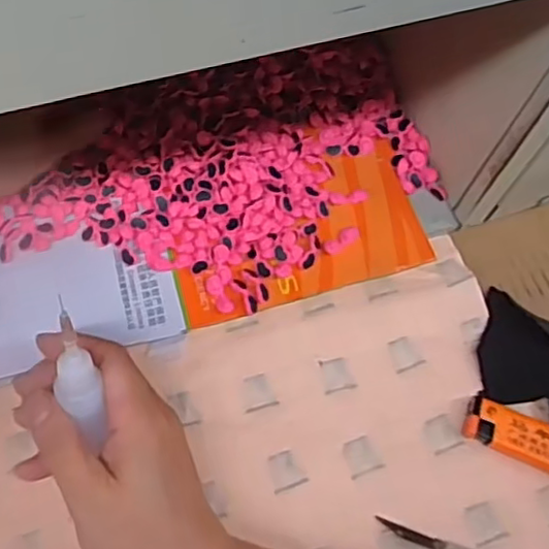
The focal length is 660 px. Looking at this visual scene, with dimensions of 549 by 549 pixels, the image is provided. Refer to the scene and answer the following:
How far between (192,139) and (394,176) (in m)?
0.133

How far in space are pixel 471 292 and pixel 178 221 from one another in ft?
0.599

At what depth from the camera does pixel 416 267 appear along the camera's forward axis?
0.417 m

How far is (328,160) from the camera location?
43.1 cm

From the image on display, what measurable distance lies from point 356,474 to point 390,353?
69 millimetres

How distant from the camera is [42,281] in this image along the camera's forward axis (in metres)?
0.385

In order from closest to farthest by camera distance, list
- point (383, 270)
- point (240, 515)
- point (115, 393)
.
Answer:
point (115, 393), point (240, 515), point (383, 270)

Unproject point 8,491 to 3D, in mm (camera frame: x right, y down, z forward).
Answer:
(-135, 107, 346)

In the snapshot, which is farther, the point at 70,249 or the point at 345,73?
the point at 345,73

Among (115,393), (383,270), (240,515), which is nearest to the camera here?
(115,393)

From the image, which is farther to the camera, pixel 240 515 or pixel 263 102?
pixel 263 102

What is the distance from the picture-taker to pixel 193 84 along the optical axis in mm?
432

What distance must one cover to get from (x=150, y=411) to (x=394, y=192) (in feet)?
0.689

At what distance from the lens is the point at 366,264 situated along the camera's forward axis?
16.06 inches

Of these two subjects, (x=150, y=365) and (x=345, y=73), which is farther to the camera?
(x=345, y=73)

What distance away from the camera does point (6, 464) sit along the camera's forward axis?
0.349 metres

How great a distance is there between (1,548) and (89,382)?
4.07 inches

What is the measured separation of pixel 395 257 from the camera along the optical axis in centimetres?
41.1

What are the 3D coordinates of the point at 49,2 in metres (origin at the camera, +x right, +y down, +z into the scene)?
(-0.059, -0.071, 0.158)

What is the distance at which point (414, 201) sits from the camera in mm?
428

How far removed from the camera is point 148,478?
30.2 centimetres

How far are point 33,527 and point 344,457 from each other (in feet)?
0.533

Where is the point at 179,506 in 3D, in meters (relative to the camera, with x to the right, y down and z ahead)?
(-0.043, 0.097, 0.304)
